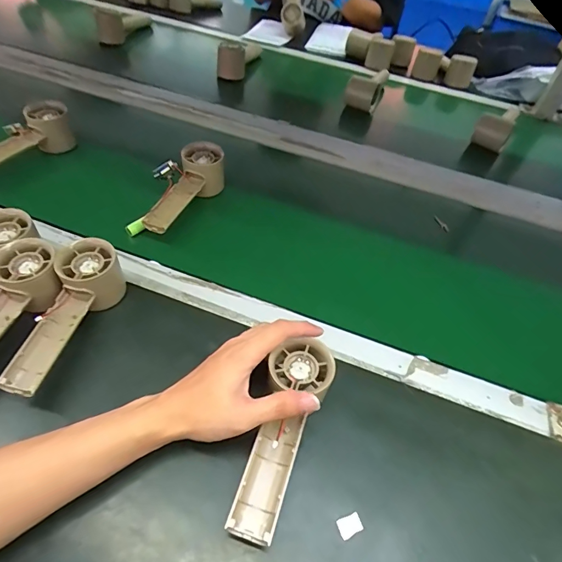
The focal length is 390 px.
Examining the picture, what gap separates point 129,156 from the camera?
708 mm

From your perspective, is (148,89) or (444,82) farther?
(444,82)

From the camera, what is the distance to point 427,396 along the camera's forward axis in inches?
15.26

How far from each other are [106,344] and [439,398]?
1.119 ft

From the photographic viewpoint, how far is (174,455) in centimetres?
32.3

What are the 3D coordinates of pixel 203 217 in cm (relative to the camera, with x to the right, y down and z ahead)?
(-11.2, -9.3, 56.9)

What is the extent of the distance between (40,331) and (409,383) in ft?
1.18

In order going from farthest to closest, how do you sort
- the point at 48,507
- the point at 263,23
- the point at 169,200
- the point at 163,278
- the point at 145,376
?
the point at 263,23 > the point at 169,200 > the point at 163,278 > the point at 145,376 > the point at 48,507

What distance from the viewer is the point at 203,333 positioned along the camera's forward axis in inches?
16.65

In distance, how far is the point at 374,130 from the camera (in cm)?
102.3

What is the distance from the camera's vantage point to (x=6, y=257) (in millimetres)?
395

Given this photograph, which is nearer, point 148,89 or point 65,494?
point 65,494

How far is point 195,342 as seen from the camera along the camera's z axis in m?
0.42

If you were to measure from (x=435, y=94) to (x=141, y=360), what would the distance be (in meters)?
0.90

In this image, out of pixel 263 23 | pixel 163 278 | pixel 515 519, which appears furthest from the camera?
pixel 263 23

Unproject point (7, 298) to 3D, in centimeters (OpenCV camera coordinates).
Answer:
(-26.8, 1.7, 38.5)

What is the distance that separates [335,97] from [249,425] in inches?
46.20

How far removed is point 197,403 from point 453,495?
223mm

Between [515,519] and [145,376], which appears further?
[145,376]

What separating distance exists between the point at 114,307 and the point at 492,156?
2.398 ft

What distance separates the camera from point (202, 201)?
55.4 centimetres

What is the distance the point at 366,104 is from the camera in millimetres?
756

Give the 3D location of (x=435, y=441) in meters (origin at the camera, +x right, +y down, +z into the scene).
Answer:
(0.137, 0.143, 0.349)
